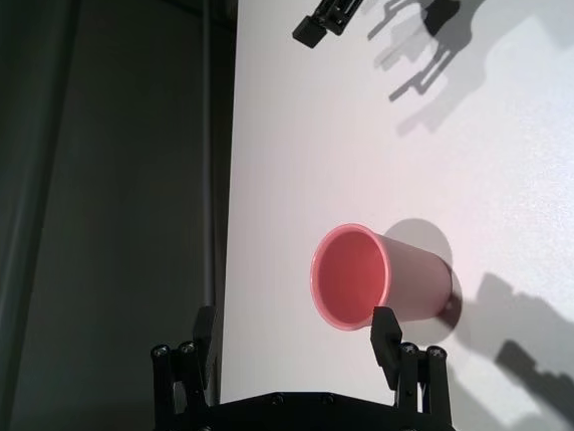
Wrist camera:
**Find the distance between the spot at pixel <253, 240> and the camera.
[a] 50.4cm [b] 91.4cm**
a

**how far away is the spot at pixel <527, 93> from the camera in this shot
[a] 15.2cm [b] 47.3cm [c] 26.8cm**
c

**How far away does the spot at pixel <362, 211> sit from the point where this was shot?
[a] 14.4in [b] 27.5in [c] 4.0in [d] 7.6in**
a

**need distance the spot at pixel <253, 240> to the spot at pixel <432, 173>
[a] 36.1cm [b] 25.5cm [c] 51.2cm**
b

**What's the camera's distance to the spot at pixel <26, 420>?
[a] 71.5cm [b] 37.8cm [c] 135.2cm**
a

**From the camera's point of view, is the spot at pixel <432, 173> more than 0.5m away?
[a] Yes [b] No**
b

